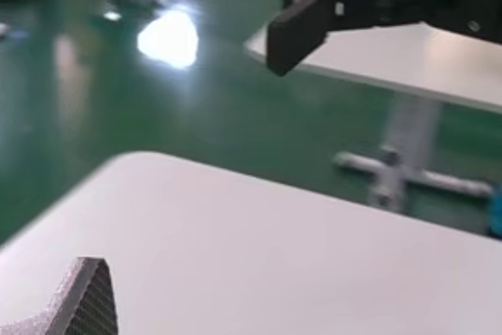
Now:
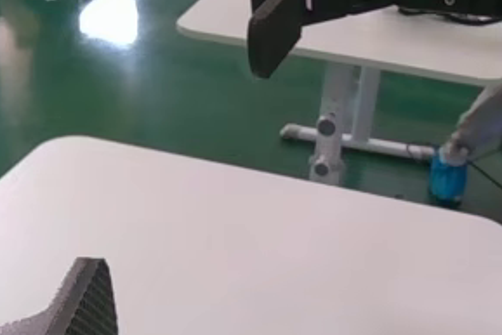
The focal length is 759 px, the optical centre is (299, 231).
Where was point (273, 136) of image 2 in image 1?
[329, 163]
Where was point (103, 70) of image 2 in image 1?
[161, 90]
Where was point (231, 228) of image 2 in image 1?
[303, 253]
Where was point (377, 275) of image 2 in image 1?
[451, 309]
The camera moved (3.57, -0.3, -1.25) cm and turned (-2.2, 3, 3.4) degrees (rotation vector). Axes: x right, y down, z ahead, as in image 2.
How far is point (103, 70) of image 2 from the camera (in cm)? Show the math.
Same point in image 1: (161, 90)
Lens distortion: small
Without the rotation = (161, 90) rotated by (2.2, -3, -3.4) degrees = (109, 68)
Parallax in x = 109 - 103 = 6 px, too small to triangulate
Depth by eye ≈ 304.5 cm
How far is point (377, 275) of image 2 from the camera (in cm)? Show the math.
Same point in image 1: (451, 309)
Lens distortion: small
Without the rotation = (451, 309) rotated by (2.2, -3, -3.4) degrees = (413, 271)
Parallax in x = 413 - 377 = 36 px
Pixels from centre = 413 - 299 = 114 px
Depth = (focal length · move right - pixels from centre · move ahead) / parallax = (759 · 3.57 - 114 · (-1.25)) / 36 = (2709.63 - (-142.5)) / 36 = 2852.13 / 36 = 79.2 cm
